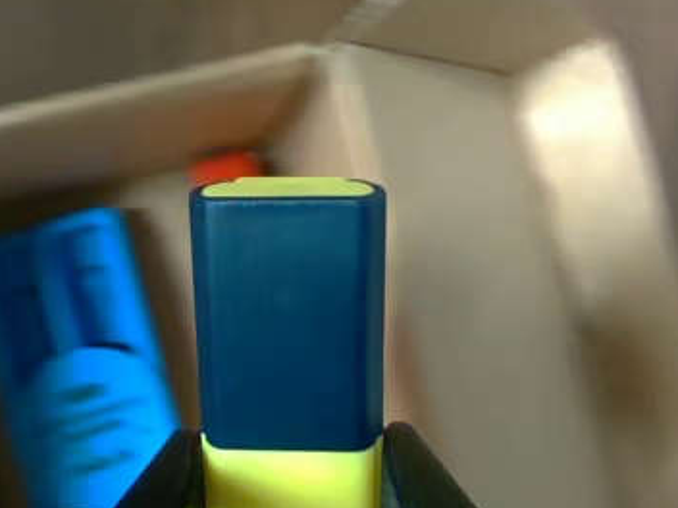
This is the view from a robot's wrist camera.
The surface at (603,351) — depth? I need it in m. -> 0.265 metres.
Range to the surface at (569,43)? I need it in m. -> 0.248 metres.
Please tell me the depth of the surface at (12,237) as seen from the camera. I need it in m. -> 0.207 metres.
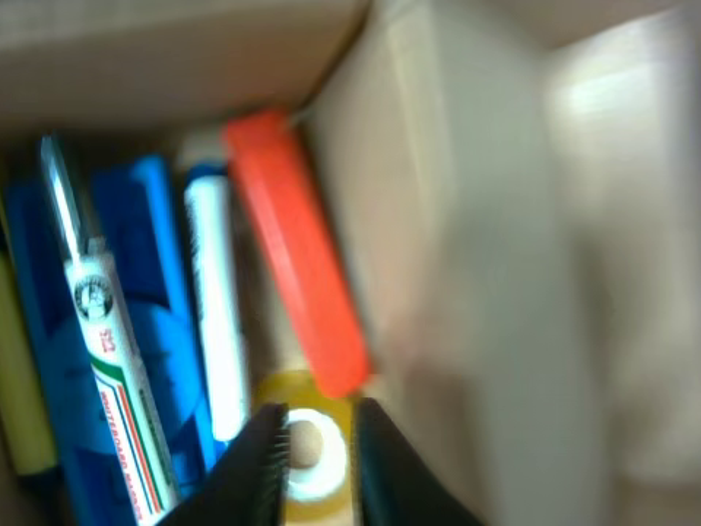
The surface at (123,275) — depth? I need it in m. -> 0.159 metres.
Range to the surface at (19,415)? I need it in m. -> 0.151 metres.
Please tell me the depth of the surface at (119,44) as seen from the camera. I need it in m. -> 0.091 metres.
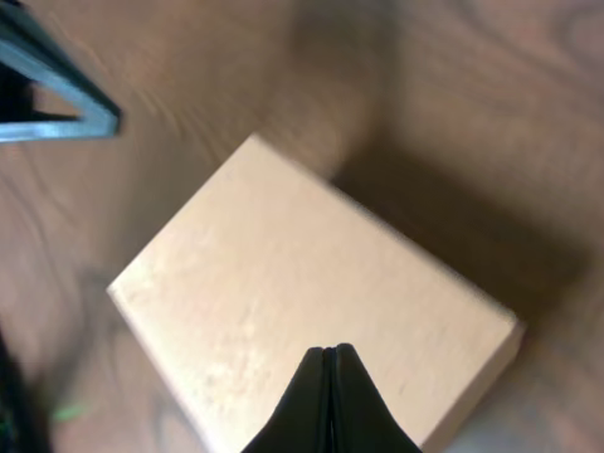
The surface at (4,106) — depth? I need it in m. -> 0.220 metres.
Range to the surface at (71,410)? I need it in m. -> 0.479 metres.
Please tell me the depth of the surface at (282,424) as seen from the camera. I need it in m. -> 0.061 metres.
